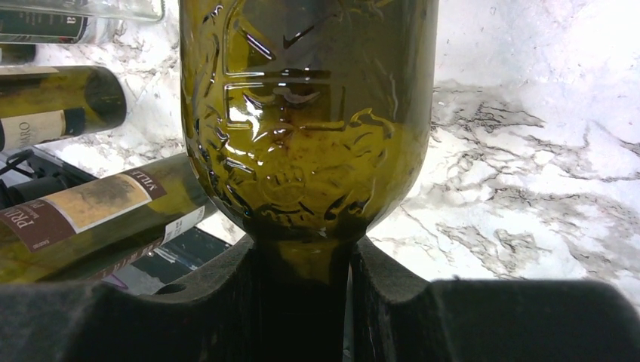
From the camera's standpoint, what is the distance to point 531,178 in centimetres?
21.4

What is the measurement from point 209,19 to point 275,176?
4.6 centimetres

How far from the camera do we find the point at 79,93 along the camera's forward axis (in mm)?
335

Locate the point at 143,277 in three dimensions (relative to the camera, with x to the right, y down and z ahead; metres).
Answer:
(-0.271, 0.144, 0.493)

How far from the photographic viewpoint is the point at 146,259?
18.43 inches

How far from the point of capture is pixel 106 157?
0.436 metres

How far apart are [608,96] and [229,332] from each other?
0.228m

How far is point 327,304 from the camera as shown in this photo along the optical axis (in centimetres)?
11.4

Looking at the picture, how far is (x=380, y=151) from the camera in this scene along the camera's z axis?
0.309 feet

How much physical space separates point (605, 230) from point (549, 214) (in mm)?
31

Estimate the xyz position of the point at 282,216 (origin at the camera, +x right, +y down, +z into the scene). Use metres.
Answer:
(-0.011, 0.010, 0.096)

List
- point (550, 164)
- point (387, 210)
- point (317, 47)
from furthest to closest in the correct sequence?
point (550, 164), point (387, 210), point (317, 47)

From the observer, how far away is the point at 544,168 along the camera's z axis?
20.9 centimetres

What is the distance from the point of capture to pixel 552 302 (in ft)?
0.108

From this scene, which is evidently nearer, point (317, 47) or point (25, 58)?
point (317, 47)

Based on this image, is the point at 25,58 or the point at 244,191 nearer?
the point at 244,191

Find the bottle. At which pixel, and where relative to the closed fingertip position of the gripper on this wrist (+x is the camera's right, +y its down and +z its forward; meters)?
[306, 113], offset (0.001, -0.037, -0.062)

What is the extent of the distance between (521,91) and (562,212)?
0.084 m
